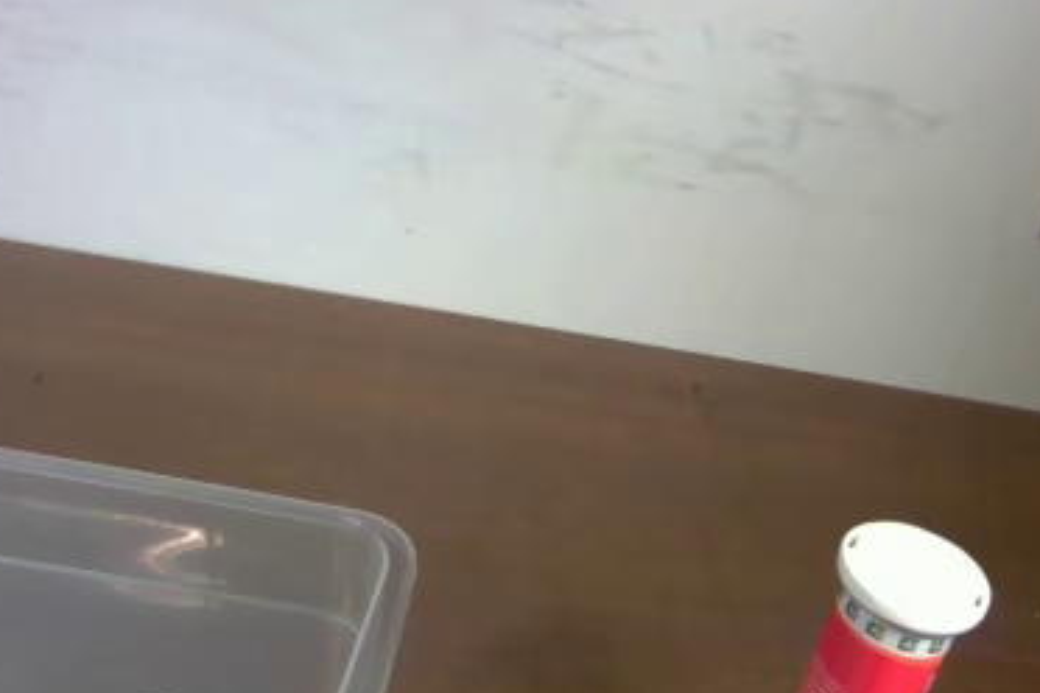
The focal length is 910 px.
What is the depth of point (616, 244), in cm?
60.7
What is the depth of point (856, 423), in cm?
60.1
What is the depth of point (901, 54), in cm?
55.9
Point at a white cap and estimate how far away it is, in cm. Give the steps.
Location: (912, 577)
Endpoints: (841, 543), (984, 614)
Apparent span = √((984 − 841)² + (614 − 543)²) = 160 px
Actual span ≈ 3.3 cm
Depth = focal length × actual span / apparent span = 910 × 3.3 / 160 = 18.8 cm
